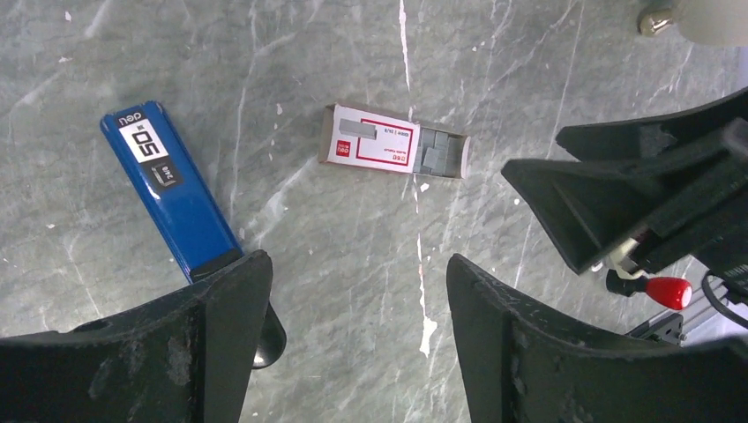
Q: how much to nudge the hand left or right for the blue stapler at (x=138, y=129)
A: My estimate is 104 mm left.
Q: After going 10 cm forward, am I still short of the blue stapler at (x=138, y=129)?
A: no
